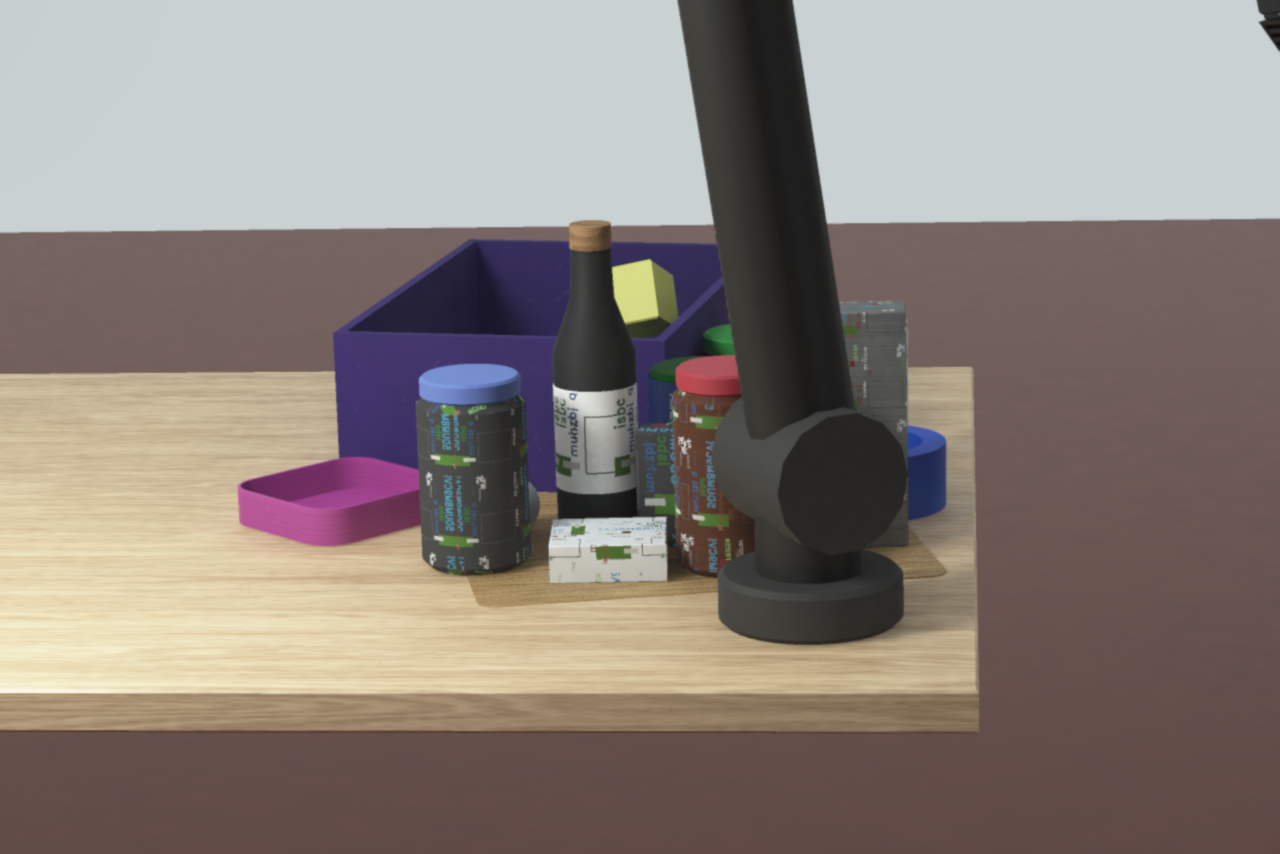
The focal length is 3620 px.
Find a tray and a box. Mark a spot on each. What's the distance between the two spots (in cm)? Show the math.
Tray: at (332, 501), depth ≈ 273.7 cm
Box: at (608, 550), depth ≈ 250.9 cm
Gap across the image ≈ 21.3 cm
Depth gap = 273.7 - 250.9 = 22.8 cm
Straight-line distance = √(gap across the image² + depth gap²) = √(21.3² + 22.8²) = 31.2 cm
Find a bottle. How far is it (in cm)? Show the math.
Position in the image: (594, 388)
Edge pixels: (589, 220), (598, 517)
Size in the image = √((598 - 589)² + (517 - 220)²) = 297 px
True size ≈ 21.4 cm
Distance from the camera = focal length × true size / size in the image = 3620 × 21.4 / 297 = 260.8 cm
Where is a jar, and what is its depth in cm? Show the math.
Position in the image: (473, 469)
Edge pixels: (469, 364), (477, 575)
Size in the image = √((477 - 469)² + (575 - 364)²) = 211 px
True size ≈ 14.8 cm
Distance from the camera = focal length × true size / size in the image = 3620 × 14.8 / 211 = 253.9 cm
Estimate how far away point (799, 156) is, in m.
2.308
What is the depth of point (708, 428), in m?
2.488
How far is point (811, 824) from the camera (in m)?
3.897
